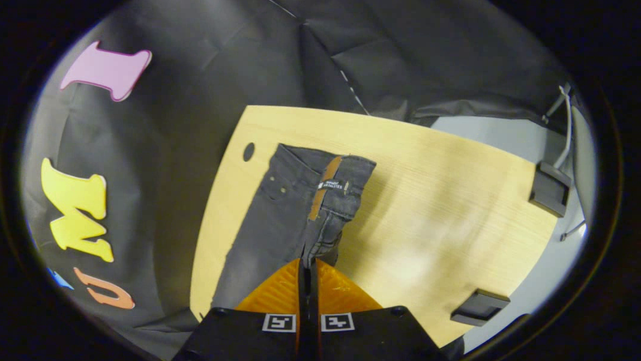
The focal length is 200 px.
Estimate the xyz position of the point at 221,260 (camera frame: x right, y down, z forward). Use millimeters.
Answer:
(-281, 263, 455)

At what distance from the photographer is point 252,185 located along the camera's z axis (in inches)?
17.16

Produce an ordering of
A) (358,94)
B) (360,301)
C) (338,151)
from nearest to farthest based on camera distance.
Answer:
1. (360,301)
2. (338,151)
3. (358,94)

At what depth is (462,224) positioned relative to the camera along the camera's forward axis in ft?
0.60

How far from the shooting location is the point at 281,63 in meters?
0.50

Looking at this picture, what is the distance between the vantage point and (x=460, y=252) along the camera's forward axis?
17.5 cm

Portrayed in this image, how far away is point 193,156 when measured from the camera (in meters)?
0.47

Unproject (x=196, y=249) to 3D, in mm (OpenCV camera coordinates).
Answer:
(-467, 301, 572)

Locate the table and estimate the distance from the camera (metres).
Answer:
[437,212], 0.208 metres

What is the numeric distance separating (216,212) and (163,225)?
0.20 meters

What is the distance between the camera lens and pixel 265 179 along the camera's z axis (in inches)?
15.32

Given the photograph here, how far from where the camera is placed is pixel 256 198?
395 millimetres

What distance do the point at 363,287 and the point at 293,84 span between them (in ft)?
2.14

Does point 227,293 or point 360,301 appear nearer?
point 360,301

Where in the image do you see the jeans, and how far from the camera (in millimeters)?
(293, 212), 325 millimeters

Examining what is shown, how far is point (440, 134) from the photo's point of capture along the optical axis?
224mm

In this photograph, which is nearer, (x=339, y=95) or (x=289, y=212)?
(x=289, y=212)

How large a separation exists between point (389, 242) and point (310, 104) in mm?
603

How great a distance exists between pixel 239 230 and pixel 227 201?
125 mm
